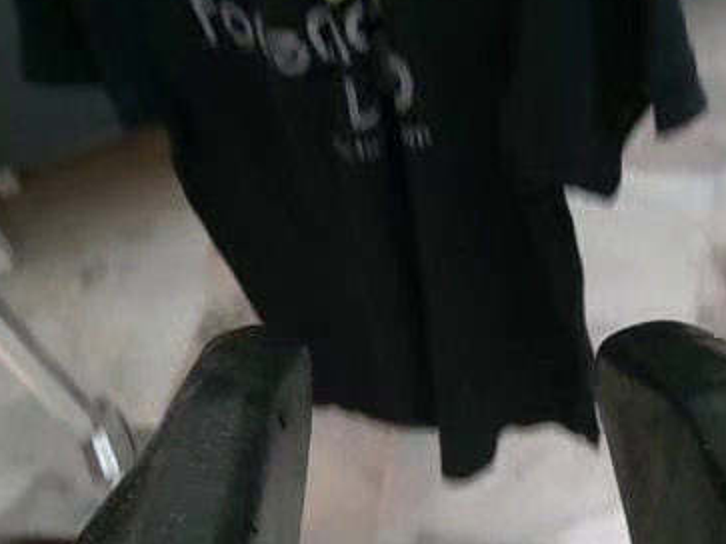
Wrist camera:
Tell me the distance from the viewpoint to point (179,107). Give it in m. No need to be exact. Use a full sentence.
Point (179,107) has a depth from the camera of 0.58 m.
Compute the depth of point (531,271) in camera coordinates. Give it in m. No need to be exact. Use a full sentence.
The depth of point (531,271) is 0.54 m.
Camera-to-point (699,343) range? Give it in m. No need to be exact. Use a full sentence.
From where the picture was taken, point (699,343) is about 0.08 m away.
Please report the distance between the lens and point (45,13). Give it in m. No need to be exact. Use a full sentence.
Measured from the camera, point (45,13) is 0.56 m away.
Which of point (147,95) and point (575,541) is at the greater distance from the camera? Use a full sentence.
Comparing how far point (147,95) and point (575,541) are from the camera, the farther is point (575,541).
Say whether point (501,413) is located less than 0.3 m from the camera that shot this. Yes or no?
no
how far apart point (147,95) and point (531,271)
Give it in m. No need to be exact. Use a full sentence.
Point (531,271) lies at a distance from point (147,95) of about 0.29 m.
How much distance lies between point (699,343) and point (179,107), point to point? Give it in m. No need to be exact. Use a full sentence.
distance from point (699,343) to point (179,107) is roughly 0.53 m
